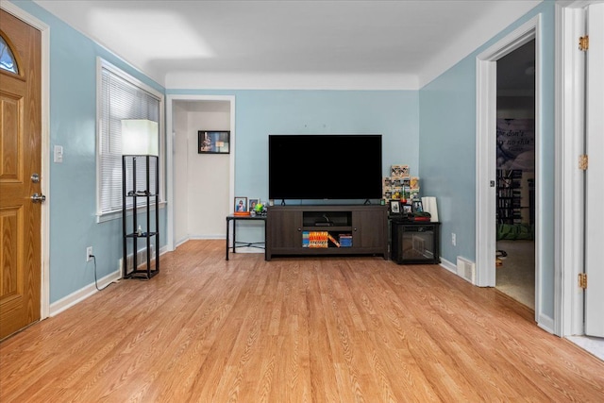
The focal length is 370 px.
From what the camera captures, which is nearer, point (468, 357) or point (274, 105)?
point (468, 357)

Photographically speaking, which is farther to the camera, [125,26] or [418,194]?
[418,194]

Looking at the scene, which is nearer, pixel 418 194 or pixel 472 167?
pixel 472 167

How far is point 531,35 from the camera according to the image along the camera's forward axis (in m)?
2.66

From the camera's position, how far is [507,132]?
643 centimetres

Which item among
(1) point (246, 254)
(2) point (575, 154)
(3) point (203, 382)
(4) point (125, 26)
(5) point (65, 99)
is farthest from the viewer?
(1) point (246, 254)

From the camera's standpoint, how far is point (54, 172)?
2666mm

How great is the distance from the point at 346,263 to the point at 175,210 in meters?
2.69

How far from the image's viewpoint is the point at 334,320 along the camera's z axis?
2531 millimetres

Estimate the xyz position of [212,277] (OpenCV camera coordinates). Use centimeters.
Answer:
(-89, 76, 370)

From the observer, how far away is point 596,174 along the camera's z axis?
2.17 m

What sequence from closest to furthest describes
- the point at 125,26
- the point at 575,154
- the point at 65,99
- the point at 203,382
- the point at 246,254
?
the point at 203,382 < the point at 575,154 < the point at 65,99 < the point at 125,26 < the point at 246,254

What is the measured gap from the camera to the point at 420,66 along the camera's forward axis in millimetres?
4645

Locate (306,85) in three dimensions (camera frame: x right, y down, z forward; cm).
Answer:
(6, -154, 496)

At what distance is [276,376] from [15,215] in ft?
6.25

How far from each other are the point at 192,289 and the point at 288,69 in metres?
2.93

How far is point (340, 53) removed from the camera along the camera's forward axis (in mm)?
4148

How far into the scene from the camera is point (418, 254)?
14.2 ft

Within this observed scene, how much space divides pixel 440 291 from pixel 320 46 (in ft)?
8.88

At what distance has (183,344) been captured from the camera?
2.15 m

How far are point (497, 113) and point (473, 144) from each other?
143 inches

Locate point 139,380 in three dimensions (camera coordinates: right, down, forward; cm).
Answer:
(-76, 84, 175)

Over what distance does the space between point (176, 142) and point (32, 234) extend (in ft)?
11.2
